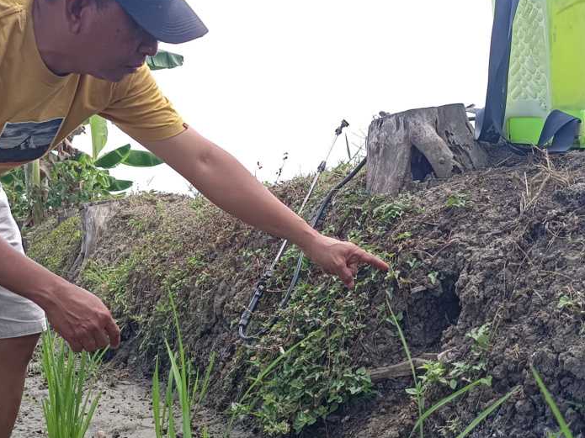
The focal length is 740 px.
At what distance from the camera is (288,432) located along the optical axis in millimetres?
2172

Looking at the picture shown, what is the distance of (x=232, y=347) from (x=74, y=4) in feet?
5.20

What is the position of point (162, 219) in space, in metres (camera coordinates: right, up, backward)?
(-0.86, -0.01, -4.87)

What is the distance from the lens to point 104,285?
166 inches

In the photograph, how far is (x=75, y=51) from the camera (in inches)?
63.1

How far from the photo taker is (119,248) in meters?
4.87

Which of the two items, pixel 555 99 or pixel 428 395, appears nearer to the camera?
pixel 428 395

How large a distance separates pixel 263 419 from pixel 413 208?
874mm

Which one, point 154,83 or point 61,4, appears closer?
point 61,4

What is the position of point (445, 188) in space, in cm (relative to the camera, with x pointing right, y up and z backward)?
(53, 10, -263)

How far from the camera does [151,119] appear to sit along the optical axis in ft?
6.64

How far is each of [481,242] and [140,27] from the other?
48.0 inches

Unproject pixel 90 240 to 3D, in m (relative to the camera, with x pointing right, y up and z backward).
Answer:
(-1.54, -0.17, -5.57)

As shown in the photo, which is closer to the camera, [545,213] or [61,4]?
[61,4]

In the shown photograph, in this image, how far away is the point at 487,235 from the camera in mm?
2252

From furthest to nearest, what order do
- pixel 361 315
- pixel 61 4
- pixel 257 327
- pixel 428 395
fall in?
1. pixel 257 327
2. pixel 361 315
3. pixel 428 395
4. pixel 61 4

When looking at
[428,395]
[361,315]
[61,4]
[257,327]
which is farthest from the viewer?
[257,327]

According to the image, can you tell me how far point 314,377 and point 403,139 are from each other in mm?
1009

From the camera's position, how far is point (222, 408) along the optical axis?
2.59m

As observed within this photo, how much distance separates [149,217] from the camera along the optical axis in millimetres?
5092

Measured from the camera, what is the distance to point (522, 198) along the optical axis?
2.31 meters

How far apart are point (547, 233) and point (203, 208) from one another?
231 cm

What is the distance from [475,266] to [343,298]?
17.9 inches
